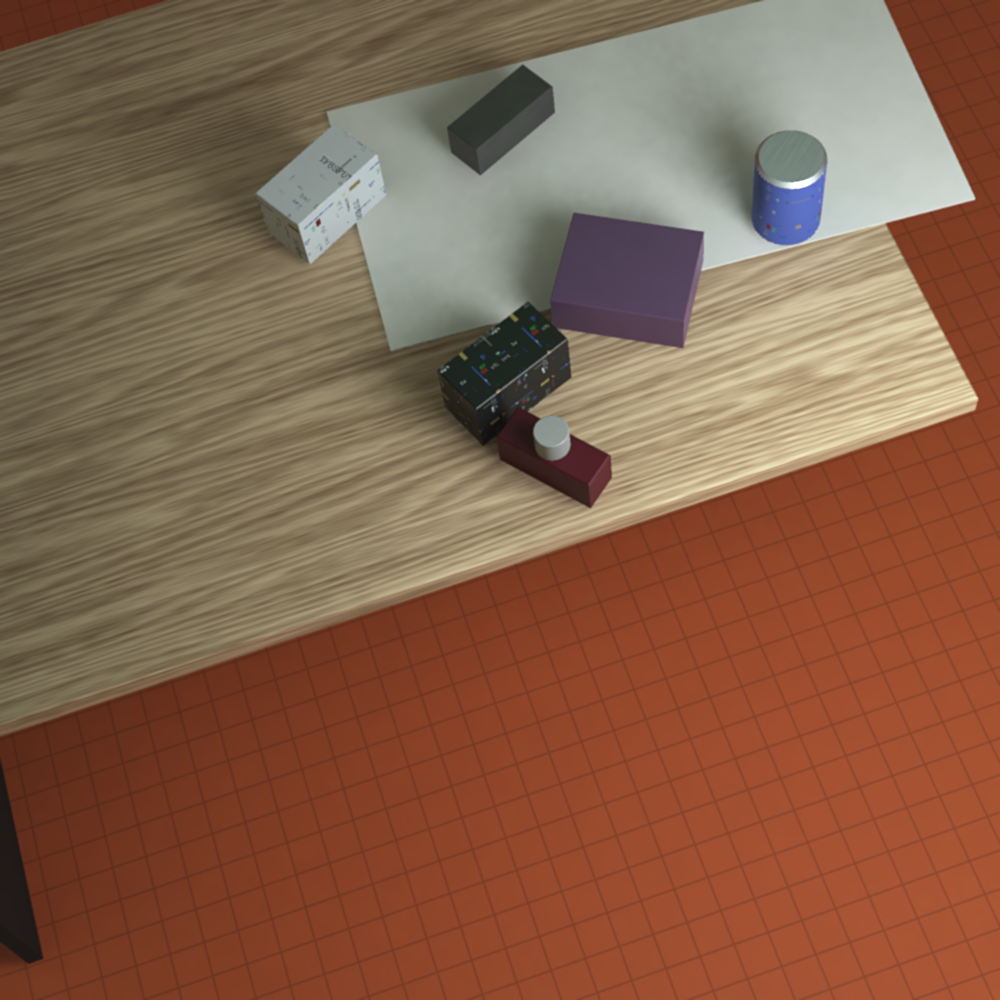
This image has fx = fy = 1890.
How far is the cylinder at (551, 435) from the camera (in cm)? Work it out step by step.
True size ≈ 4.2 cm
Endpoints: (551, 416), (551, 459)
Size in pixels = 459 − 416 = 43 px
Distance = focal length × true size / size in pixels = 1890 × 4.2 / 43 = 184.6 cm
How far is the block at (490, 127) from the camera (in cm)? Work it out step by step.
True size ≈ 12.7 cm
Endpoints: (457, 156), (545, 82)
Size in pixels = √((545 − 457)² + (156 − 82)²) = 115 px
Distance = focal length × true size / size in pixels = 1890 × 12.7 / 115 = 208.7 cm
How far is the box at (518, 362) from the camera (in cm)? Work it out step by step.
True size ≈ 14.0 cm
Endpoints: (452, 414), (559, 331)
Size in pixels = √((559 − 452)² + (414 − 331)²) = 135 px
Distance = focal length × true size / size in pixels = 1890 × 14.0 / 135 = 196.0 cm
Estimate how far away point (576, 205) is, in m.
2.07
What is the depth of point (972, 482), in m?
2.64
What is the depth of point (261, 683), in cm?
259.1
